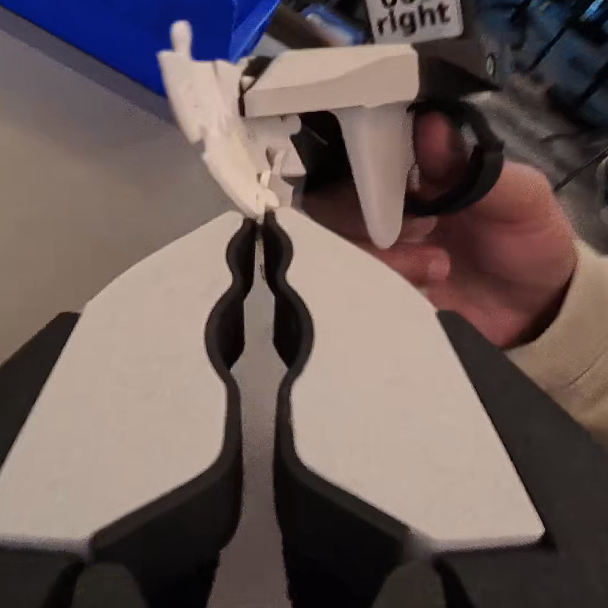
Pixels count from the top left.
1. Quick one: the surface at (x=244, y=39) nearer the lens than the surface at (x=58, y=466)? (Y/N)
N.
2. From the surface at (x=53, y=562), how far is the surface at (x=58, y=466)?
12 millimetres.
3. Tell me whether the surface at (x=443, y=355) is closer to the camera than the surface at (x=78, y=502). (Y/N)
N.
